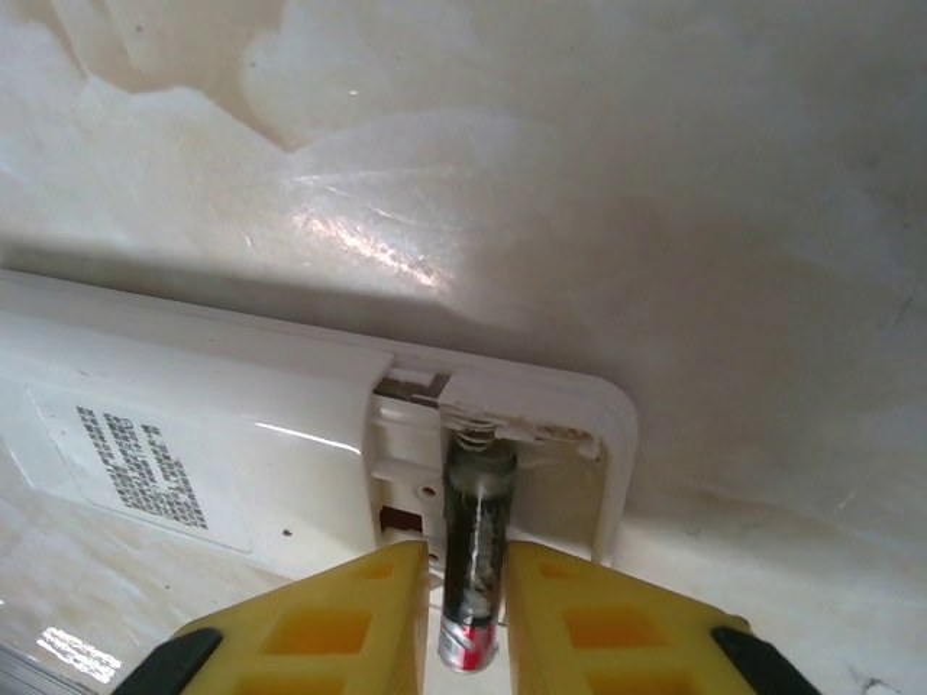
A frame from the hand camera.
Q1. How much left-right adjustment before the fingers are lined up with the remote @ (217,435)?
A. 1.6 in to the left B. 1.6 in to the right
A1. A. 1.6 in to the left

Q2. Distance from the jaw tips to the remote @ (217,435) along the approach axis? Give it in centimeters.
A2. 0.7 cm

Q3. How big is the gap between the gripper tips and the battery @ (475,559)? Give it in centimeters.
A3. 0.8 cm

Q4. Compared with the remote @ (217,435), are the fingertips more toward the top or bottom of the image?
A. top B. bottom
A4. B. bottom

